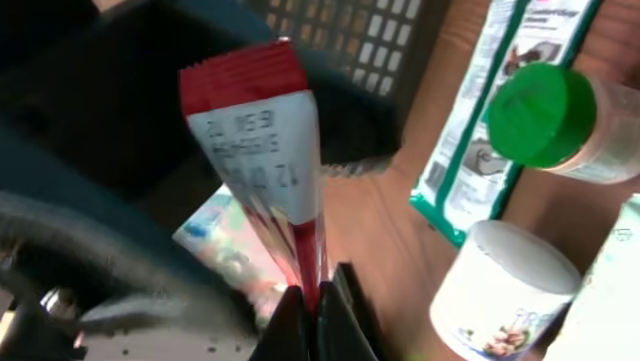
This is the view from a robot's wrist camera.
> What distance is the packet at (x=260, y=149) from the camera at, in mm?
81 millimeters.
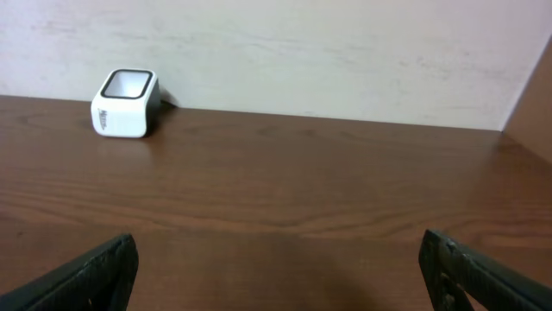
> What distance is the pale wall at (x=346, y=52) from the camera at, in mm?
537 millimeters.
